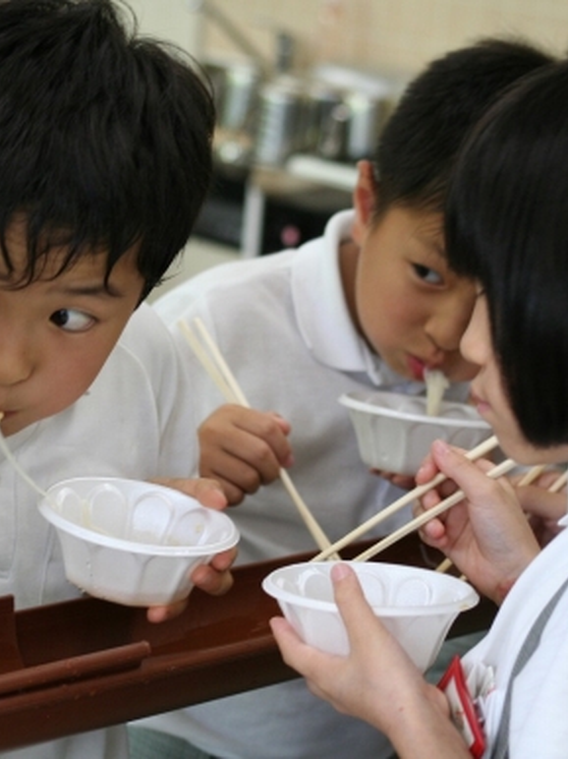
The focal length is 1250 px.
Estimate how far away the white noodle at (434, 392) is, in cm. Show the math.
Opposite edges: (435, 369), (435, 416)
Actual span: about 5.8 cm
Apparent span = 416 - 369 = 47 px
Distance from the camera = focal length * actual span / apparent span = 1250 * 5.8 / 47 = 154.3 cm
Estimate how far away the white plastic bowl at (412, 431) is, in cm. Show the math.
Opposite edges: (340, 403), (490, 427)
Actual span: about 17.3 cm
Apparent span = sqrt((490 - 340)^2 + (427 - 403)^2) = 152 px
Distance from the camera = focal length * actual span / apparent span = 1250 * 17.3 / 152 = 142.3 cm
